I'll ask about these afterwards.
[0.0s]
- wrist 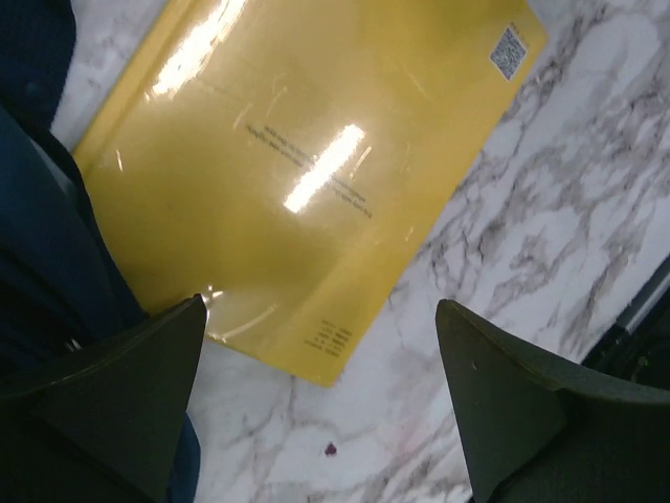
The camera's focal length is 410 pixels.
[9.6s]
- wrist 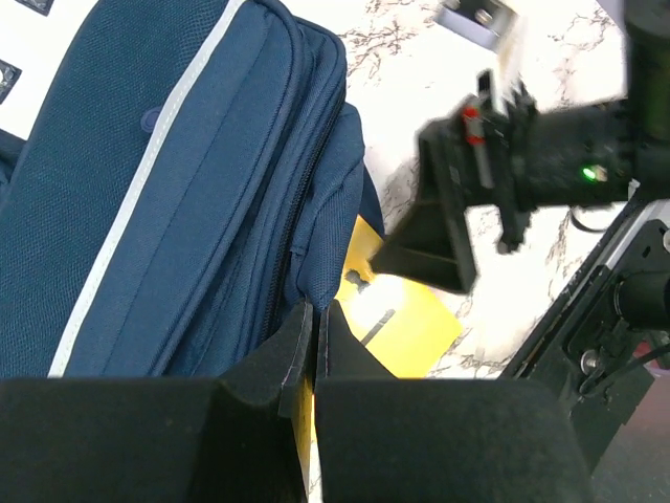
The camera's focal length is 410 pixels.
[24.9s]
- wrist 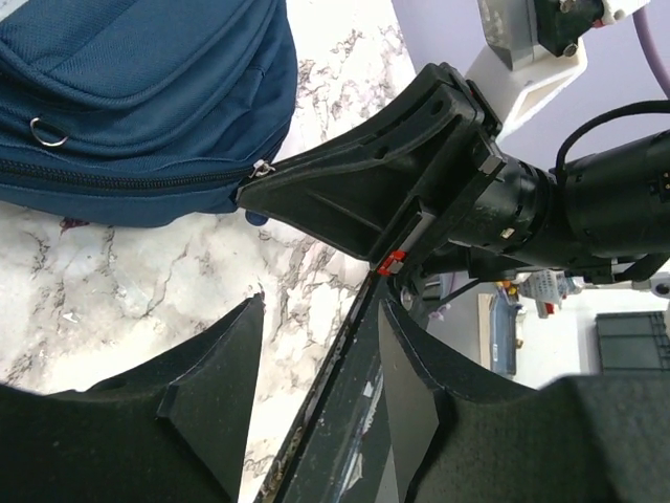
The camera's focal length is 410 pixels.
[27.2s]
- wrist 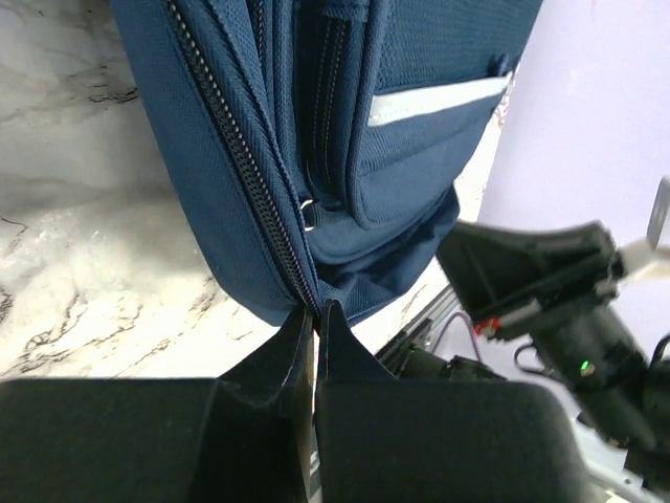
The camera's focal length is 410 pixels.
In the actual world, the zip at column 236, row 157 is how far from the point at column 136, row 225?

Measured point to point, the zip at column 236, row 157 and the point at column 136, row 225 are 0.097 metres apart.

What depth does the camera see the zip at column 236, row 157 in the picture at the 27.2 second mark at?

The picture puts the zip at column 236, row 157 in the picture at the 27.2 second mark at a depth of 0.107 metres.

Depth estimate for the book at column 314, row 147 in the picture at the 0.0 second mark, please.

Relative to the camera, the book at column 314, row 147 in the picture at the 0.0 second mark sits at a depth of 0.175 metres.

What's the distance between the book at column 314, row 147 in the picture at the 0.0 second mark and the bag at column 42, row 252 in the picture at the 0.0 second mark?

Taking depth into account, the book at column 314, row 147 in the picture at the 0.0 second mark and the bag at column 42, row 252 in the picture at the 0.0 second mark are 0.105 metres apart.

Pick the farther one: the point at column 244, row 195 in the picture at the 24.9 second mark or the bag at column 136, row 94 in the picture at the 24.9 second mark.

As for the point at column 244, row 195 in the picture at the 24.9 second mark and the bag at column 136, row 94 in the picture at the 24.9 second mark, the farther away is the point at column 244, row 195 in the picture at the 24.9 second mark.

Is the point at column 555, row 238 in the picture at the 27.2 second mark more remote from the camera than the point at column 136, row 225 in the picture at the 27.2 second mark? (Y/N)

Y

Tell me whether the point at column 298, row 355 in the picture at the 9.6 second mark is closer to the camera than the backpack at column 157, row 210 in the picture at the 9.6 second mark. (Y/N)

Y

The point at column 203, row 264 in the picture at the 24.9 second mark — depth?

The distance from the camera to the point at column 203, row 264 in the picture at the 24.9 second mark is 0.265 metres.

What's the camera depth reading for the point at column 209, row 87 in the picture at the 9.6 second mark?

The range from the camera to the point at column 209, row 87 in the picture at the 9.6 second mark is 0.170 metres.

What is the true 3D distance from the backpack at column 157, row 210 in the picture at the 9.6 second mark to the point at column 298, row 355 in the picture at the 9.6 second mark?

Measured in 3D, the distance from the backpack at column 157, row 210 in the picture at the 9.6 second mark to the point at column 298, row 355 in the picture at the 9.6 second mark is 0.101 metres.

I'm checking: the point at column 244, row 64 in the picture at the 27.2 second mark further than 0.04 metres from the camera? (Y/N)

Y

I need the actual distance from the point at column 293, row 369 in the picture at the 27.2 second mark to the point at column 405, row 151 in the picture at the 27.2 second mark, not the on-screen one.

Going straight from the point at column 293, row 369 in the picture at the 27.2 second mark to the point at column 405, row 151 in the picture at the 27.2 second mark covers 0.118 metres.

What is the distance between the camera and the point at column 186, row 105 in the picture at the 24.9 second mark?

The point at column 186, row 105 in the picture at the 24.9 second mark sits 0.204 metres from the camera.

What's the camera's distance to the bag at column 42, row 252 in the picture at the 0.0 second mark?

In camera coordinates, the bag at column 42, row 252 in the picture at the 0.0 second mark has a depth of 0.114 metres.

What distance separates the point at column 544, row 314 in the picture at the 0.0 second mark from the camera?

The depth of the point at column 544, row 314 in the picture at the 0.0 second mark is 0.289 metres.

